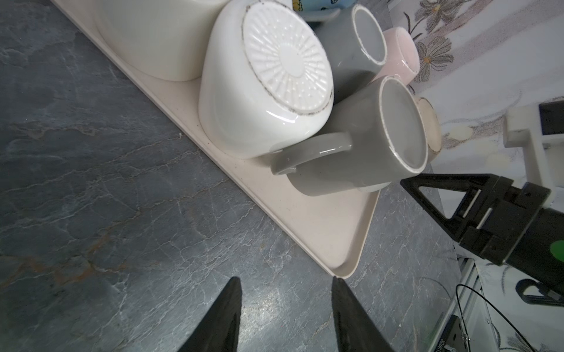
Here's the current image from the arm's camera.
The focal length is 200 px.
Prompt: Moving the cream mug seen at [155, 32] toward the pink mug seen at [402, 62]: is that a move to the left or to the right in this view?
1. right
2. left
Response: 1. right

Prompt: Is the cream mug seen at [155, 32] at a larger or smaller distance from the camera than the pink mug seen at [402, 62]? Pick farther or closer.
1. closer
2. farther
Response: 1. closer

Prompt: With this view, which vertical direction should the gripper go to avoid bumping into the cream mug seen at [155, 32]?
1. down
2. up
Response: 1. down

